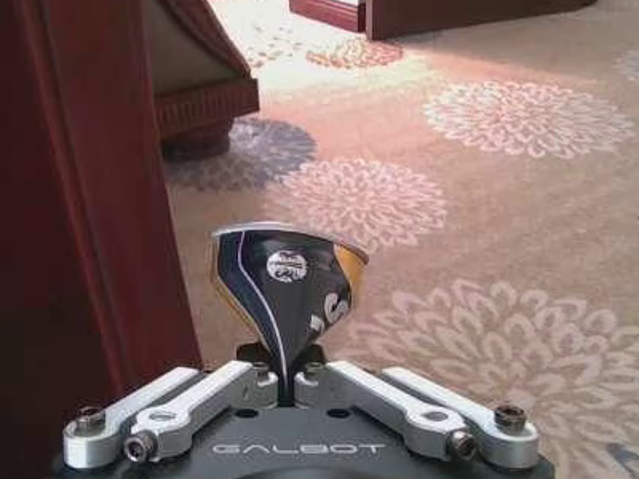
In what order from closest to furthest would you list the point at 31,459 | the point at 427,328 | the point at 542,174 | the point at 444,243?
the point at 31,459, the point at 427,328, the point at 444,243, the point at 542,174

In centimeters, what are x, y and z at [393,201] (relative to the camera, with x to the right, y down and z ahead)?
(13.0, -6.8, 113.6)

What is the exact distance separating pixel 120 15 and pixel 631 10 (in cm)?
223.9

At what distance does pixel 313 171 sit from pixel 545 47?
988 millimetres

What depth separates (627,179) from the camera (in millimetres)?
1193

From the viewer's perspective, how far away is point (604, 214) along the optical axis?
109.3cm

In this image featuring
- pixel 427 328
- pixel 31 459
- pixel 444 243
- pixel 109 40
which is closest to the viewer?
pixel 109 40

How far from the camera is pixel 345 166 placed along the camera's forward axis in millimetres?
1254

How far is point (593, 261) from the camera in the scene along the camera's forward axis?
0.985m

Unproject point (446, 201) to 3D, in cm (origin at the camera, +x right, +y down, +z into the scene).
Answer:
(22.1, -6.8, 113.4)

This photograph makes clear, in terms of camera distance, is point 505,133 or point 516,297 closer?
point 516,297

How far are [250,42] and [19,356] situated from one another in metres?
1.509

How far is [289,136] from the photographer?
1.381 m

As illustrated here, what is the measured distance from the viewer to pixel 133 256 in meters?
0.427

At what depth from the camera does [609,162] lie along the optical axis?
124.8 cm

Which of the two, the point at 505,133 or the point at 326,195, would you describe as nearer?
the point at 326,195

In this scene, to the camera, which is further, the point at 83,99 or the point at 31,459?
the point at 31,459

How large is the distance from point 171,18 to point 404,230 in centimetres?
55.4

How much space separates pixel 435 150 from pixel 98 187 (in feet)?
3.263

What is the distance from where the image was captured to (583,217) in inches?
42.67

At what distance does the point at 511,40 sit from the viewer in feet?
6.272

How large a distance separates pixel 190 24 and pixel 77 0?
0.817 meters

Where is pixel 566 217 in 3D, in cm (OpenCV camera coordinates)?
(40.6, -3.7, 108.4)
